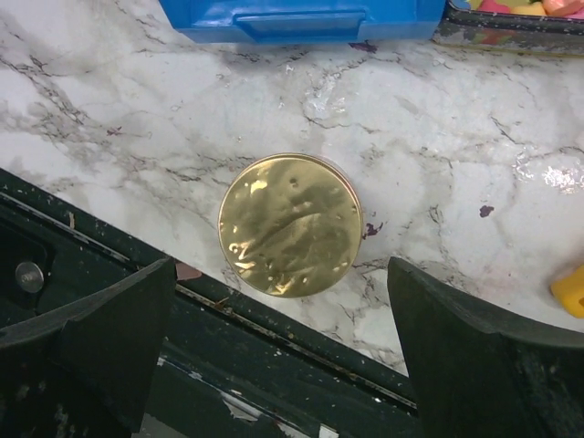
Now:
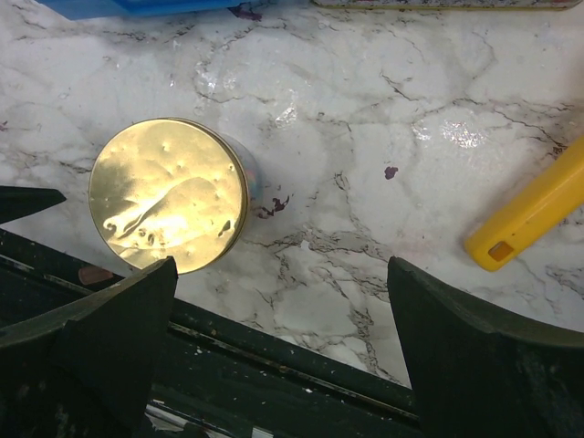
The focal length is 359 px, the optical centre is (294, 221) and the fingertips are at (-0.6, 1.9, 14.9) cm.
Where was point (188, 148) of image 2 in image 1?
[315, 186]
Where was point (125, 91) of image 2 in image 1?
[234, 109]
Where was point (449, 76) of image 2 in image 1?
[560, 124]
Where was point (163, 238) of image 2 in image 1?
[282, 265]
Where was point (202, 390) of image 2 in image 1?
[277, 387]
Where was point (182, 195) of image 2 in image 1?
[304, 229]
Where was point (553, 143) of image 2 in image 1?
out of view
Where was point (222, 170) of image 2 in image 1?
[344, 209]
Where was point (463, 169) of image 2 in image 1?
[560, 215]
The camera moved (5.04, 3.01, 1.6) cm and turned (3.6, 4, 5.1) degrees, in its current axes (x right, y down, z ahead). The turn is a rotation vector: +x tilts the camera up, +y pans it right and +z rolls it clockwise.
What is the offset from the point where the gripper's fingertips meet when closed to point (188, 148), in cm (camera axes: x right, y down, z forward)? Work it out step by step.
In image 1: (315, 186)
Lens distortion: small
Without the rotation = (315, 186) rotated by (-3.6, -4, -5.1) degrees = (288, 208)
Parallax in x = 288 - 188 = 100 px
Pixels from centre = 288 - 294 = -6 px
Depth = (focal length * move right - pixels from centre * move ahead) / parallax = (359 * 5.04 - (-6) * 1.6) / 100 = (1809.36 - (-9.6)) / 100 = 1818.96 / 100 = 18.2 cm
Right of the camera = (x - centre x) * depth / focal length = (188 - 294) * 18.2 / 359 = -5.4 cm
Down from the camera = (y - centre y) * depth / focal length = (148 - 221) * 18.2 / 359 = -3.7 cm
Offset = (right, down, depth) - fingertips = (-5.4, -3.7, 18.2) - (-0.6, 1.9, 14.9) = (-4.8, -5.6, 3.3) cm
Would closing now pinch that exact spot? no
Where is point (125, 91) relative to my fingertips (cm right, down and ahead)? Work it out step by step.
In image 1: (234, 109)
Lens distortion: small
Without the rotation = (234, 109) rotated by (-3.6, -4, -5.1) degrees = (200, 139)
Parallax in x = 200 - 125 = 75 px
Pixels from centre = 200 - 294 = -94 px
Depth = (focal length * move right - pixels from centre * move ahead) / parallax = (359 * 5.04 - (-94) * 1.6) / 75 = (1809.36 - (-150.4)) / 75 = 1959.76 / 75 = 26.1 cm
Right of the camera ≈ -12.5 cm
Down from the camera ≈ -9.6 cm
Offset = (right, down, depth) - fingertips = (-12.5, -9.6, 26.1) - (-0.6, 1.9, 14.9) = (-11.9, -11.5, 11.2) cm
Would closing now pinch that exact spot? no
